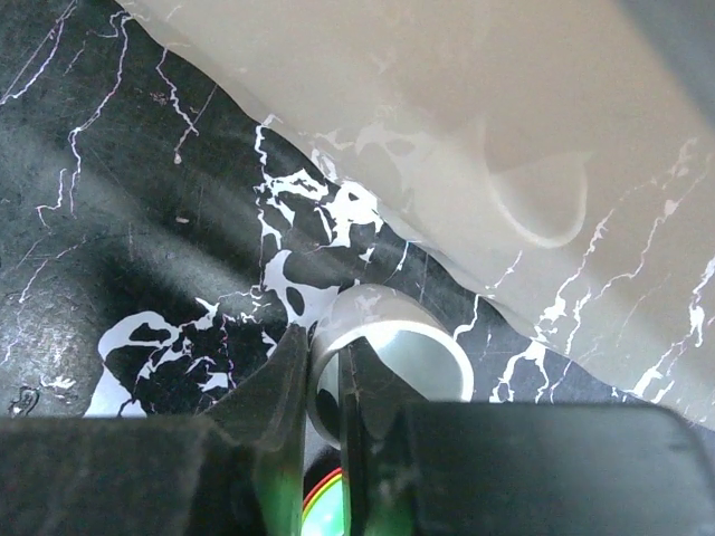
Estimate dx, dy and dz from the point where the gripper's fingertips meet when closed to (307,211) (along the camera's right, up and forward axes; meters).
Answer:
(0.000, 0.037, 0.007)

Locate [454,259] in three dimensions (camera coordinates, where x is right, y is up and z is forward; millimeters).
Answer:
(35, 3, 177)

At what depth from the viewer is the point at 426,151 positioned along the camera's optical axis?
170mm

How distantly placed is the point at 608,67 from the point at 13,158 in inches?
8.30

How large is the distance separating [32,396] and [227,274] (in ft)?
0.208

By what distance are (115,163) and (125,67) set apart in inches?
1.05

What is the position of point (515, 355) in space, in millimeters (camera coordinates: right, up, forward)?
(62, -35, 195)

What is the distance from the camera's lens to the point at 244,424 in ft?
0.239

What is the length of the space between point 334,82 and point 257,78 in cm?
2.5

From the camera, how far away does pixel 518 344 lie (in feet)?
0.641

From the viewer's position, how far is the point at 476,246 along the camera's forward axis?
18.0 centimetres

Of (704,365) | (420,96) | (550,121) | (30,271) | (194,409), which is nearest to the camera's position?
(30,271)

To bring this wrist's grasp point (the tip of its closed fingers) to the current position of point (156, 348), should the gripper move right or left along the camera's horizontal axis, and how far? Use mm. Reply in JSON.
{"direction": "left", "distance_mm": 44}

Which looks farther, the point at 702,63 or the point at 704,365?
the point at 704,365

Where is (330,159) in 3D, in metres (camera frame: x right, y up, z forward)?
(-0.009, 0.035, 0.156)

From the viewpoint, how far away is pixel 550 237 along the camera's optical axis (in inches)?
7.72

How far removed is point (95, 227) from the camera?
13.1 cm

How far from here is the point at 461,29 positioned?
17.2 cm

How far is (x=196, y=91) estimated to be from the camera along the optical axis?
13.9 cm

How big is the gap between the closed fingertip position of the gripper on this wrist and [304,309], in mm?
11

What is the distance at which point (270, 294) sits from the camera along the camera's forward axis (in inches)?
6.03

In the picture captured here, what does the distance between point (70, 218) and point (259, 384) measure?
78mm

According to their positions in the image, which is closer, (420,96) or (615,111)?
(420,96)

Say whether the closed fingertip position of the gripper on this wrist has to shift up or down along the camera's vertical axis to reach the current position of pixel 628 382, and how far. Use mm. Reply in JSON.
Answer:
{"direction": "down", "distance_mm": 33}

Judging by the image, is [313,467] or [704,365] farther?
[704,365]

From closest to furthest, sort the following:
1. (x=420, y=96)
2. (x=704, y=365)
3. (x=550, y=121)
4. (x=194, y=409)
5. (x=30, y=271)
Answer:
(x=30, y=271) → (x=194, y=409) → (x=420, y=96) → (x=550, y=121) → (x=704, y=365)

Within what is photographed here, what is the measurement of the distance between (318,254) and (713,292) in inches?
7.94
